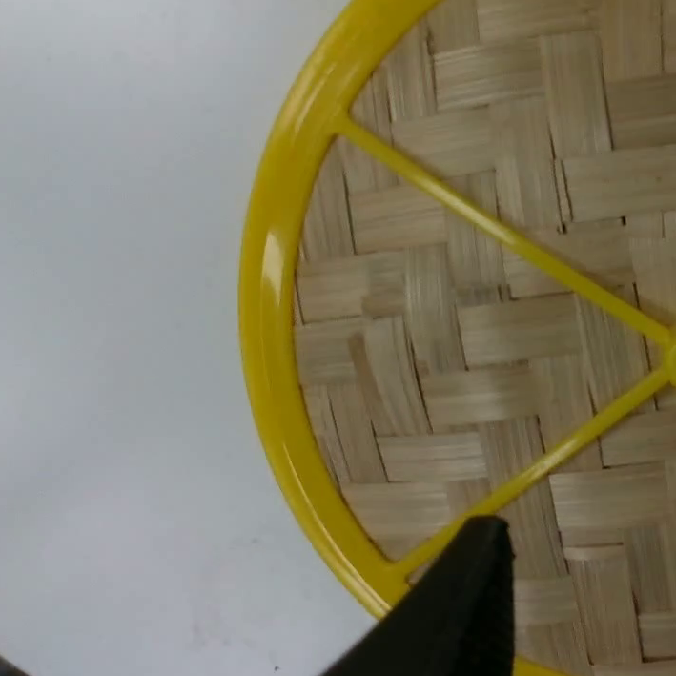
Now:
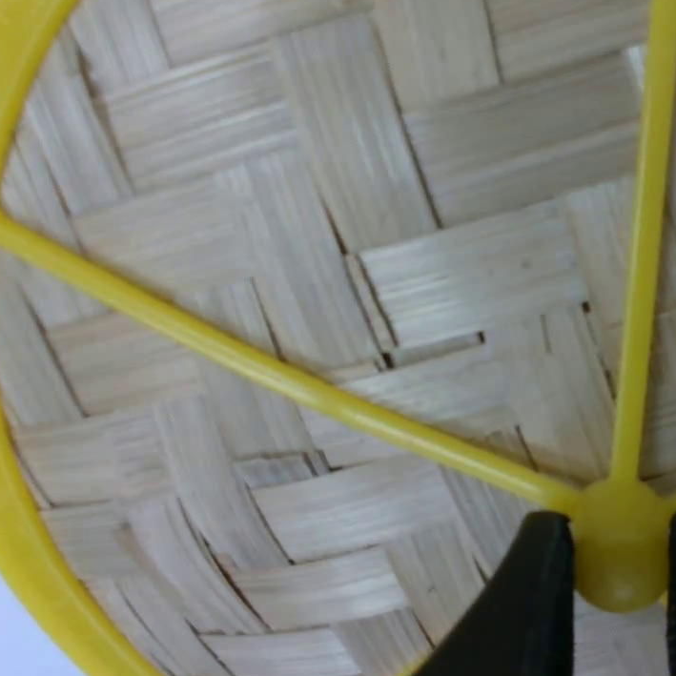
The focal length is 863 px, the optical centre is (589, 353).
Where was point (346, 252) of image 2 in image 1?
[555, 158]
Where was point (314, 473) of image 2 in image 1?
[501, 300]
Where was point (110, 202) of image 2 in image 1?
[419, 117]
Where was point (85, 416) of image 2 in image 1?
[355, 254]
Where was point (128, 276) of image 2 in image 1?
[416, 164]
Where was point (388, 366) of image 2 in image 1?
[564, 232]
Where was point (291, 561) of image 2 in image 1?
[466, 367]
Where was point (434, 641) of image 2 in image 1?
[546, 448]
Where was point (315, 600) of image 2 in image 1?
[476, 399]
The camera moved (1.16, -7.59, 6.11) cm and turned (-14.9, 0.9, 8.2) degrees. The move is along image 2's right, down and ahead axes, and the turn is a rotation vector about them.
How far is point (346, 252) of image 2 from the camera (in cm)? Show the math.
In image 1: (555, 158)
Lens distortion: small
Without the rotation = (555, 158) rotated by (14.9, -0.9, -8.2) degrees = (490, -89)
Shift in y = -89 − 252 = -341 px
Pixels from centre = -89 − 353 = -442 px
Depth = (focal length × move down − pixels from centre × move ahead) / shift = (863 × (-7.59) − (-442) × 6.11) / (-341) = (-6550.17 − (-2700.62)) / (-341) = -3849.55 / (-341) = 11.3 cm
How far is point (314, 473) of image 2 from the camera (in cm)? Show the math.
In image 1: (501, 300)
Lens distortion: small
Without the rotation = (501, 300) rotated by (14.9, -0.9, -8.2) degrees = (459, 81)
Shift in y = 81 − 473 = -392 px
Pixels from centre = 81 − 353 = -272 px
Depth = (focal length × move down − pixels from centre × move ahead) / shift = (863 × (-7.59) − (-272) × 6.11) / (-392) = (-6550.17 − (-1661.92)) / (-392) = -4888.25 / (-392) = 12.5 cm
